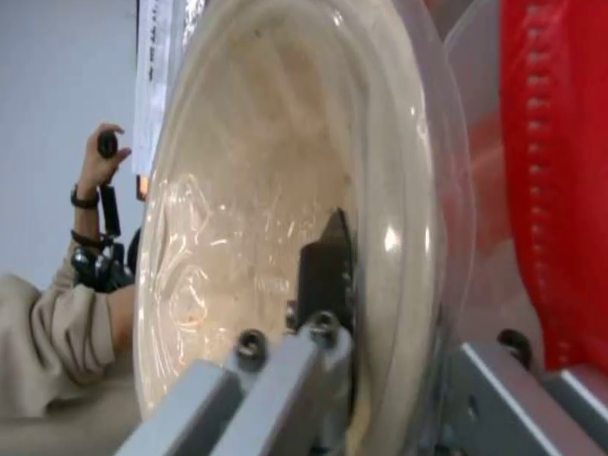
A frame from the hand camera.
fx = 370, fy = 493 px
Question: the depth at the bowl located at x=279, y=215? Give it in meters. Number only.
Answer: 0.18

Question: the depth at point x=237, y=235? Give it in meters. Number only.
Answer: 0.19

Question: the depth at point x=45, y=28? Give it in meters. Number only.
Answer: 3.37

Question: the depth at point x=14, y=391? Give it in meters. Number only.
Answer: 0.65

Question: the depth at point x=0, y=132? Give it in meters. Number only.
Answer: 2.88

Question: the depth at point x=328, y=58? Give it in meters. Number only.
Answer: 0.13

